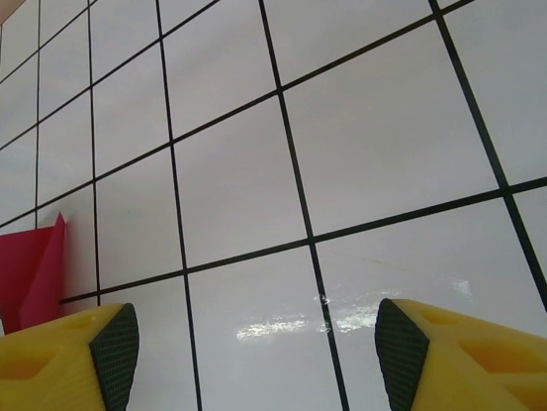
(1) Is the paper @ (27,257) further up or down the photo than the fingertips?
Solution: up
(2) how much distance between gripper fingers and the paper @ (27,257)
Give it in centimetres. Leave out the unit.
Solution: 32.9
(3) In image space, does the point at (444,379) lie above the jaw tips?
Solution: no
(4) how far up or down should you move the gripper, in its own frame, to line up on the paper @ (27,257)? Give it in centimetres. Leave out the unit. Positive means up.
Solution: -14.9
